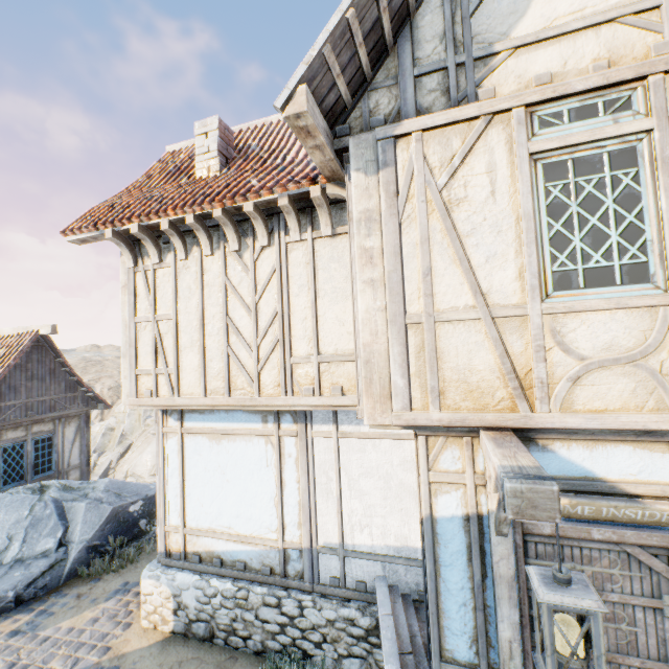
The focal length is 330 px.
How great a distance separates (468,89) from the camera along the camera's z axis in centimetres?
337

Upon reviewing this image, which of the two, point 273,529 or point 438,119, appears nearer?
point 438,119

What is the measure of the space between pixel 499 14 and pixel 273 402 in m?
5.17

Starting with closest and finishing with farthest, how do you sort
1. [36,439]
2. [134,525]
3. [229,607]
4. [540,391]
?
[540,391] → [229,607] → [134,525] → [36,439]

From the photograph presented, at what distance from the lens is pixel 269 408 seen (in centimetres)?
507

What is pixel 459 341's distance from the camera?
10.3 feet

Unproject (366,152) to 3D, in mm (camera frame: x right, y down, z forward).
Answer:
(332, -1901, 3486)

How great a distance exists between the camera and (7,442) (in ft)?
33.5

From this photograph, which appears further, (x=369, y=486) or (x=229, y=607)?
(x=229, y=607)

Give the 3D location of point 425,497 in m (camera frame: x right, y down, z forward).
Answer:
(0.91, 1.62, 3.33)

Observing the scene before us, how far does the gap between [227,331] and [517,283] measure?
159 inches

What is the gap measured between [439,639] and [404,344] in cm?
290

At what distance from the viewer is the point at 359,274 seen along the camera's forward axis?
3.46 meters

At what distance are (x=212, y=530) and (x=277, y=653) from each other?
2094mm

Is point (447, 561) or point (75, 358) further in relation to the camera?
point (75, 358)

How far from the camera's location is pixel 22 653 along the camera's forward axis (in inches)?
219

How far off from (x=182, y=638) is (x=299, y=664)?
2.22m

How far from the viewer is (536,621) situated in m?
1.95

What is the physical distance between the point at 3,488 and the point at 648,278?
15371mm

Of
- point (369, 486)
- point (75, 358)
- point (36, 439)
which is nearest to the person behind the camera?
point (369, 486)

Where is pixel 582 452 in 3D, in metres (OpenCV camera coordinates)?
(2.21, 1.05, 2.98)

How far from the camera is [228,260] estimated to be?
17.5 ft

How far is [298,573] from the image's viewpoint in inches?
212
